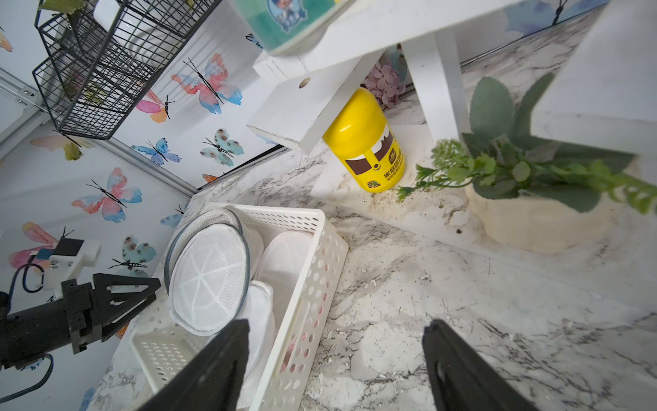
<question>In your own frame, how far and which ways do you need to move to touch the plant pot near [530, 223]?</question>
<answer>right by 0.14 meters, then up by 0.00 meters, then forward by 0.08 meters</answer>
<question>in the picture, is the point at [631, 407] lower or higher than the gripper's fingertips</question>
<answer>lower</answer>
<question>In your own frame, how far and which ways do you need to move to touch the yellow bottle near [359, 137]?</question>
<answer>right by 0.03 meters, then up by 0.04 meters, then forward by 0.18 meters</answer>
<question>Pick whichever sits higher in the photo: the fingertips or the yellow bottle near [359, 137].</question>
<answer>the yellow bottle near [359, 137]</answer>
